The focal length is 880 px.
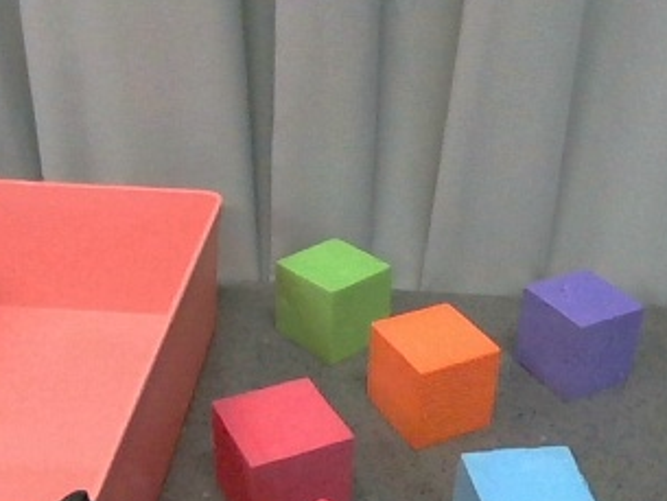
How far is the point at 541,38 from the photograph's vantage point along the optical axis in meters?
0.62

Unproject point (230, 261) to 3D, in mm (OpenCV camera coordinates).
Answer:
(-84, 10, 728)

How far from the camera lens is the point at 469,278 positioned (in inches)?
28.15

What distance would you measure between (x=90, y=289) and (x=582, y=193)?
0.39 metres

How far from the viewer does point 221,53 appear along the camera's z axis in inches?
25.67

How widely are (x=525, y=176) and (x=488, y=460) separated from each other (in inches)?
11.25

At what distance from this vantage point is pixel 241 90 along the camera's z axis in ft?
2.20

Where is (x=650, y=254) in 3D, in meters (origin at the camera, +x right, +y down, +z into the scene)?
(0.255, 0.004, 0.694)

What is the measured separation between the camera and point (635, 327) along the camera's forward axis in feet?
1.93

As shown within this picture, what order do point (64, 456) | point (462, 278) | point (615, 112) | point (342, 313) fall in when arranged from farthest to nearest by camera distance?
point (462, 278), point (615, 112), point (342, 313), point (64, 456)

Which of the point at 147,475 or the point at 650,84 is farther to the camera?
the point at 650,84

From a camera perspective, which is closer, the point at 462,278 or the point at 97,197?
the point at 97,197

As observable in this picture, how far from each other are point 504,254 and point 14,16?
41.0 centimetres

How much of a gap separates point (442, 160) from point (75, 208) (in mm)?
270

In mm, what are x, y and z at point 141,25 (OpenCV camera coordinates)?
(-135, -156, 646)

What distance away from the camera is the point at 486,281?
0.71 meters

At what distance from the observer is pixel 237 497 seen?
47.0cm

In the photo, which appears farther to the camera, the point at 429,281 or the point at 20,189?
the point at 429,281

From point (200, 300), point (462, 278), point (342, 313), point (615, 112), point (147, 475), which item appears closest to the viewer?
point (147, 475)

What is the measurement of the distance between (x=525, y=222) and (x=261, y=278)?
0.22 m

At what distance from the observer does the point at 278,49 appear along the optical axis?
0.63 metres

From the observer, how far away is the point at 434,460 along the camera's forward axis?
1.746 feet

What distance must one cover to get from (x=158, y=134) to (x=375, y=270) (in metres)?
0.20
